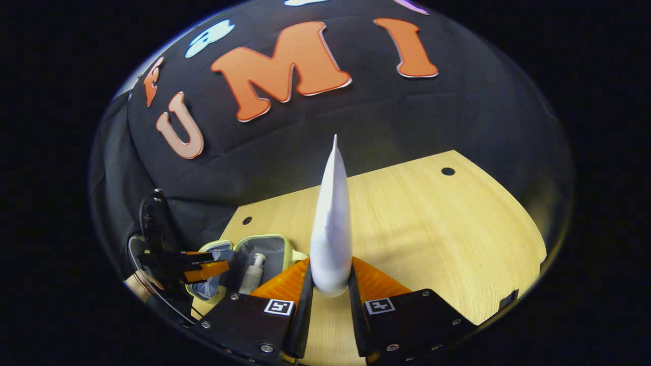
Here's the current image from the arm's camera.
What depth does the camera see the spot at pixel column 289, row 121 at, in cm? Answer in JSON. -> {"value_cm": 46.2}
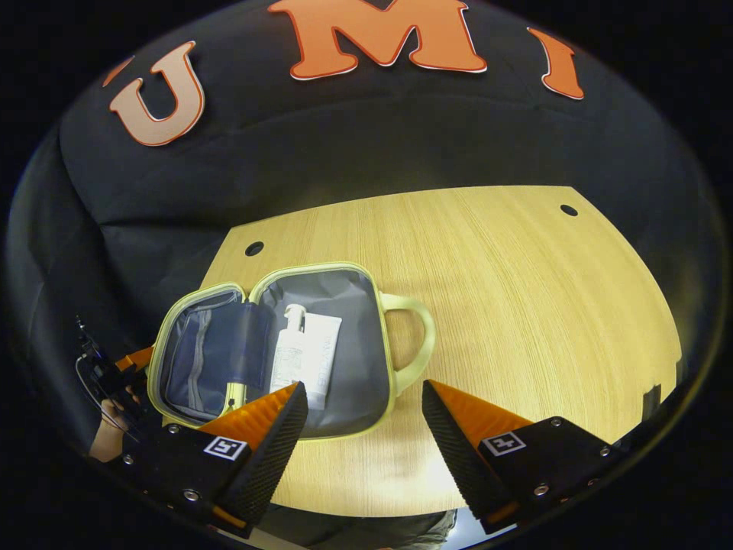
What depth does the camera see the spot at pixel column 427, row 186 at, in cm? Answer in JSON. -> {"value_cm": 58.7}
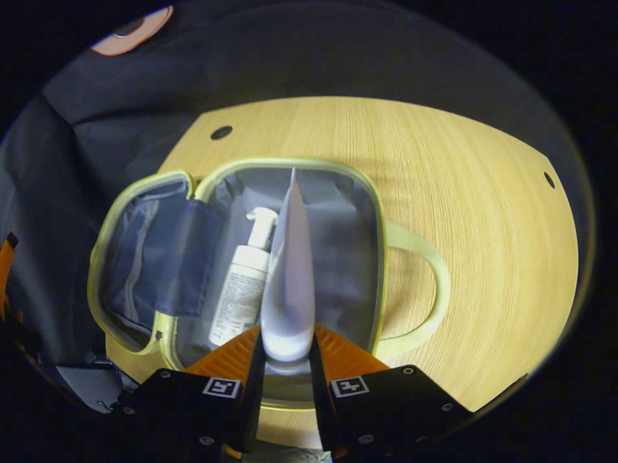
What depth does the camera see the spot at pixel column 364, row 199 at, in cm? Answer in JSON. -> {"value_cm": 21.5}
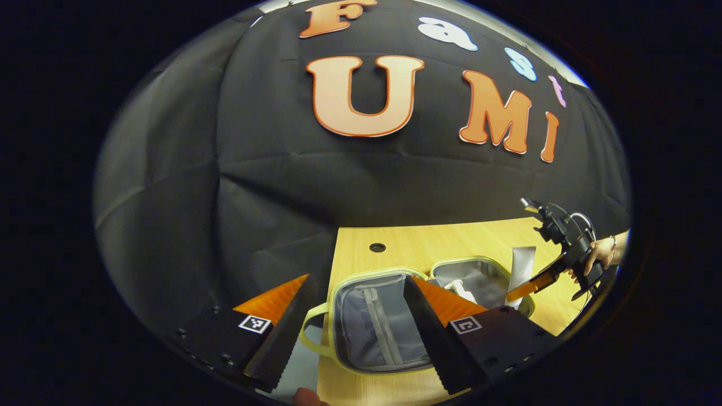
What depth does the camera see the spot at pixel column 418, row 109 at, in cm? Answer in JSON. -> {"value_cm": 44.5}
